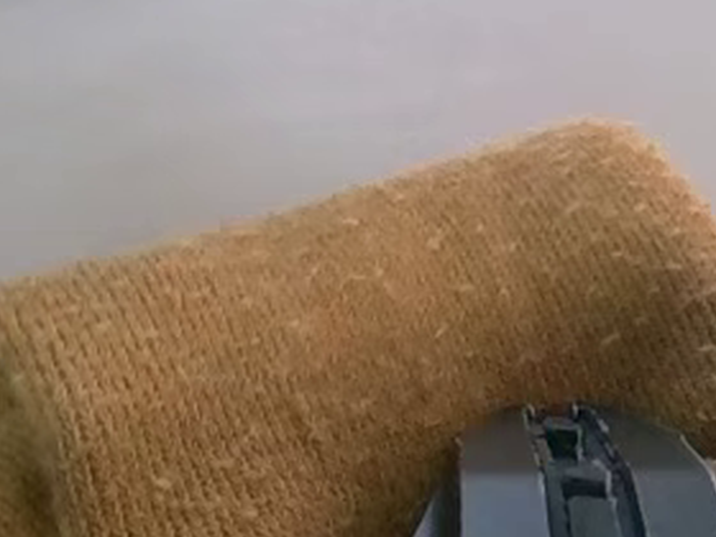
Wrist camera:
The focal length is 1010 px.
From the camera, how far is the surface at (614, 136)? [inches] Estimated at 4.4 in.
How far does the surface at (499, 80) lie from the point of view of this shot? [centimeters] Around 14.8 cm.
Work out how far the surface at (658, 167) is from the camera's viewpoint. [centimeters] That's 10.8 cm.
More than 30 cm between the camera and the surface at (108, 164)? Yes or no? no
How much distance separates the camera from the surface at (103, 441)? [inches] The surface at (103, 441) sits about 3.5 in away.
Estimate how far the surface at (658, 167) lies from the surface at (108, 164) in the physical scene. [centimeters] The distance is about 7.3 cm.
